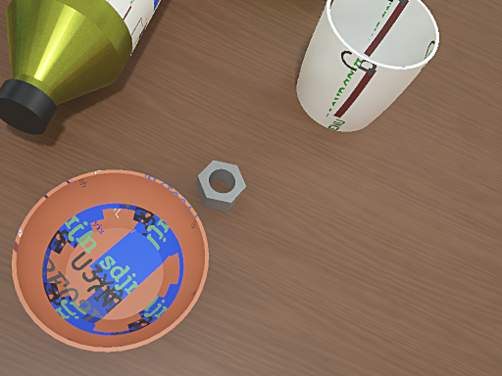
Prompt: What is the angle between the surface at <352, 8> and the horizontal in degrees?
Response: 88°

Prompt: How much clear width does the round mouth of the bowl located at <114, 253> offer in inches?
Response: 4 in

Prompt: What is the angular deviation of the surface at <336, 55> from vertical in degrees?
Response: 1°

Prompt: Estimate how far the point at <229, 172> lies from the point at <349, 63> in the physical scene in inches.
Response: 4 in

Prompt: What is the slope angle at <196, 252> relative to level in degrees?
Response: 66°

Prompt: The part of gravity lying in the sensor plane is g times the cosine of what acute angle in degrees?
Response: 61°

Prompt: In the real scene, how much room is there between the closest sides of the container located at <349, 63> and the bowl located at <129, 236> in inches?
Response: 5 in

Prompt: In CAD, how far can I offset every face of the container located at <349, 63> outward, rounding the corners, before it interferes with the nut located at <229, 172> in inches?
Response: 3 in

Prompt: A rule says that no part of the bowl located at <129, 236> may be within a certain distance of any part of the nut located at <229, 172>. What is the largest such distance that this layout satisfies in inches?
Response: 1 in

